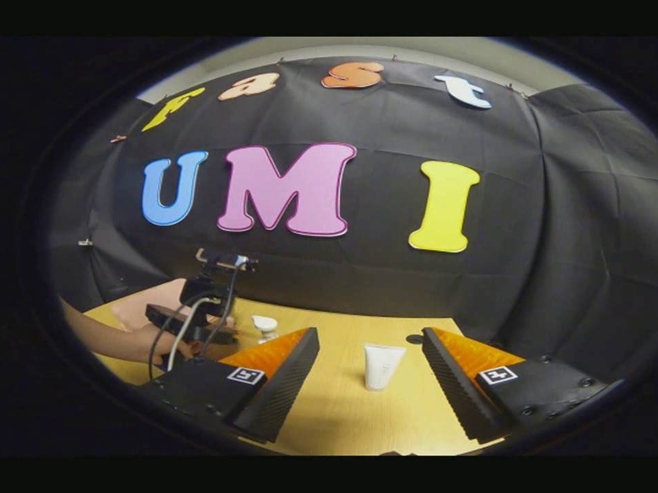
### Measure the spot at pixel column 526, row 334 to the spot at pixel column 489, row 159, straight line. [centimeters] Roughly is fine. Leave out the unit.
66

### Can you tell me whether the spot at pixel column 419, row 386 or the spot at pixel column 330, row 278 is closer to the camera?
spot at pixel column 419, row 386

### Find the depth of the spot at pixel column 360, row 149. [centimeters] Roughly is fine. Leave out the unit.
45

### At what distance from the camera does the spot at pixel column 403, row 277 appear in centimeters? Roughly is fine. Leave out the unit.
51

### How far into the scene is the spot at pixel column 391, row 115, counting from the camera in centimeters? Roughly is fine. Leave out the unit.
42

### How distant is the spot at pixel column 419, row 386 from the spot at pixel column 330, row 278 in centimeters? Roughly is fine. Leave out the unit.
38

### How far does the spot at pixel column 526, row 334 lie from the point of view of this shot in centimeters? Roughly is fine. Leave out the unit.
37

